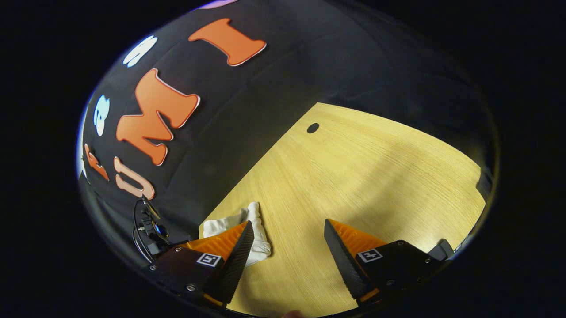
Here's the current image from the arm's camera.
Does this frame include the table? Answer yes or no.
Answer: Yes
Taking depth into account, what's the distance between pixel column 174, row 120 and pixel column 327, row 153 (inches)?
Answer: Approx. 21 inches
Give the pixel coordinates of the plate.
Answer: No plate in view, so I can't say.
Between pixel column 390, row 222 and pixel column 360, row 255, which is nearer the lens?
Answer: Pixel column 360, row 255
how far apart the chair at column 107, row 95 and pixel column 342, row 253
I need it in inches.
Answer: I can't answer that: there isn't a chair in the photo.
